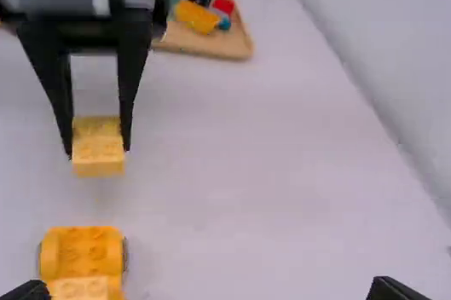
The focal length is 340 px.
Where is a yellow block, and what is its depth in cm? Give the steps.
Pixel: (199, 17)
Edge pixels: (176, 6), (215, 27)
Size in pixels = √((215 - 176)² + (27 - 6)²) = 44 px
Real size ≈ 6.6 cm
Distance = focal length · real size / size in pixels = 340 · 6.6 / 44 = 51.0 cm
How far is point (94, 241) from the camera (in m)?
0.245
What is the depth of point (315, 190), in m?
0.376
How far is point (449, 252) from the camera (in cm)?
37.8
